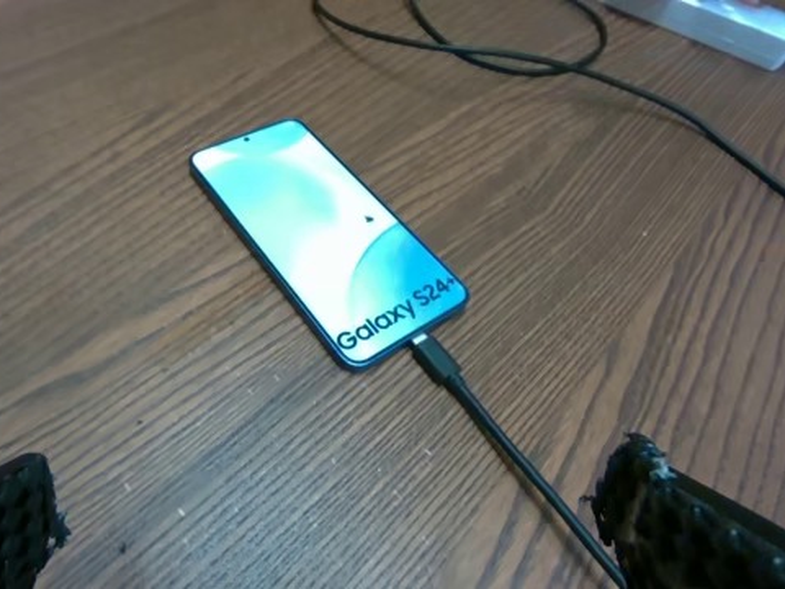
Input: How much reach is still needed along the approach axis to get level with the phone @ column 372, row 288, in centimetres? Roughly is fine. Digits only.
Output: 16
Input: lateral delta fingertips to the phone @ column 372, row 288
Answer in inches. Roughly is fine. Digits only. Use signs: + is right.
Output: 1
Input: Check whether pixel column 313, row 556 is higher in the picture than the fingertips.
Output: no
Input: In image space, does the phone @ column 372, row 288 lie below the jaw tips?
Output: no
